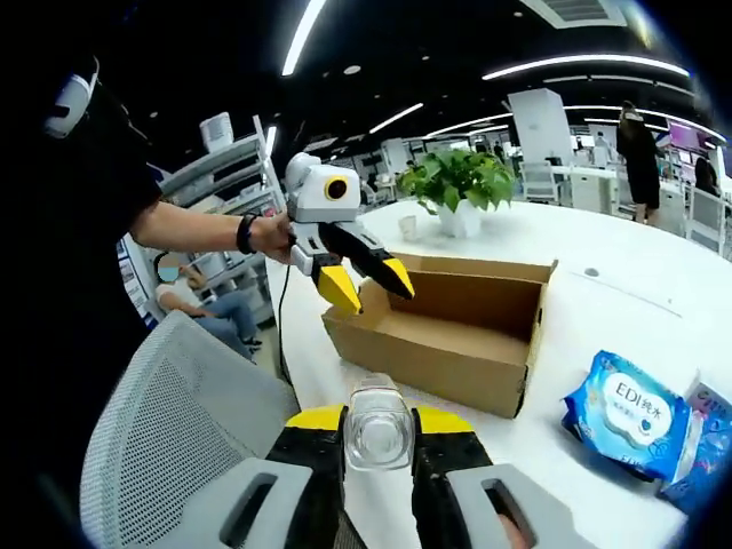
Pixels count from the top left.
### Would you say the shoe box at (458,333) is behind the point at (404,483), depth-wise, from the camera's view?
Yep.

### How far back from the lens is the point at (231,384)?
26.5 centimetres.

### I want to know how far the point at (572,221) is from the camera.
64.0 centimetres.

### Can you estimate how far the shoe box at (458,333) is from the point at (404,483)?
24.1 centimetres.

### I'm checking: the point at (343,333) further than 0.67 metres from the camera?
Nope.

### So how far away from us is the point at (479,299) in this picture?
34.4 centimetres.

